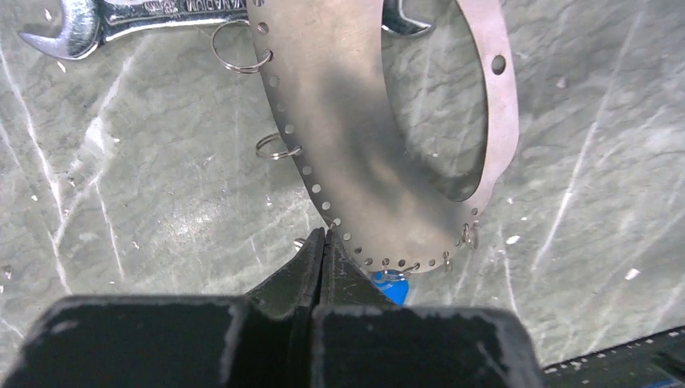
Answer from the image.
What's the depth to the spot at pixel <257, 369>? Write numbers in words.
Four centimetres.
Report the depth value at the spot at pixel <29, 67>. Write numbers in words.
Fifteen centimetres.
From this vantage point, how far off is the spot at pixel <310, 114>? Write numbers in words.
Sixteen centimetres.
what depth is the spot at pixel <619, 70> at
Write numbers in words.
Eighteen centimetres.
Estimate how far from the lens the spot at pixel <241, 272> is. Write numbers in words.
Twenty centimetres.
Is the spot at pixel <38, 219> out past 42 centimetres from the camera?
No.
